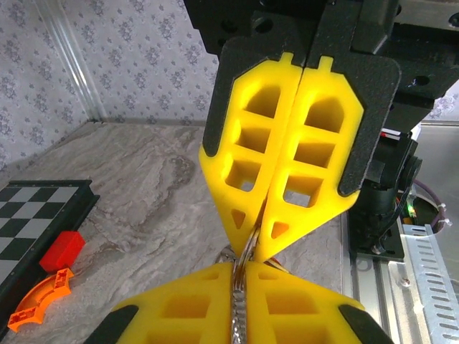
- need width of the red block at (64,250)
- about 4 cm
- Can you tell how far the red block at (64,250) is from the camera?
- about 42 cm
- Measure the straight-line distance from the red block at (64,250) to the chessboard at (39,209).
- about 11 cm
